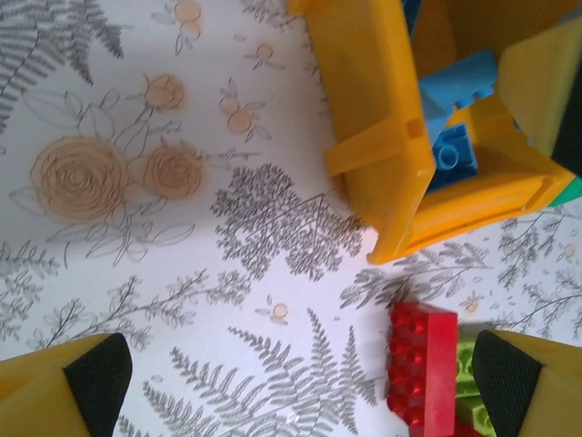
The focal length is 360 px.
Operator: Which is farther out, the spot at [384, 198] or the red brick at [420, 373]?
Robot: the red brick at [420, 373]
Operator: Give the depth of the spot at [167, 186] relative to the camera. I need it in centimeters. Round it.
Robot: roughly 17 cm
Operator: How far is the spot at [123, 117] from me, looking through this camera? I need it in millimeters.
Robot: roughly 170 mm
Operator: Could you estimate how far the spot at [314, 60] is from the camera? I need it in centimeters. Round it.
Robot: roughly 20 cm
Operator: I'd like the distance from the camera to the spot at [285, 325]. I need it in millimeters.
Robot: roughly 190 mm
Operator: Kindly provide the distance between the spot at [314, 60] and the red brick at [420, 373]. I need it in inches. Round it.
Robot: roughly 7 in
